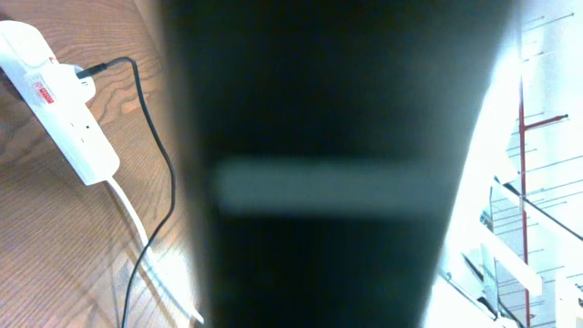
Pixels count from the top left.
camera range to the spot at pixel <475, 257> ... 375.0 cm
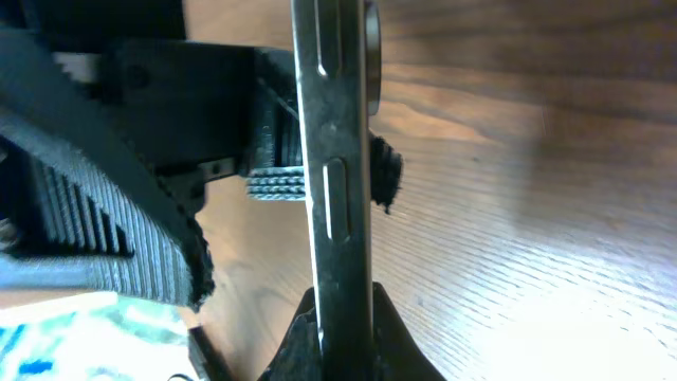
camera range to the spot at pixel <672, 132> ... 12.3 cm
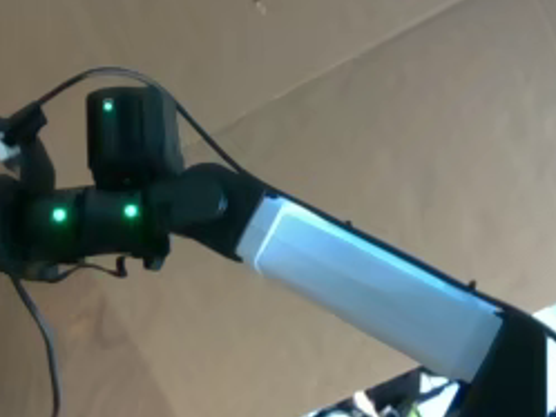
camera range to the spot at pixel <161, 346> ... 99.4 cm
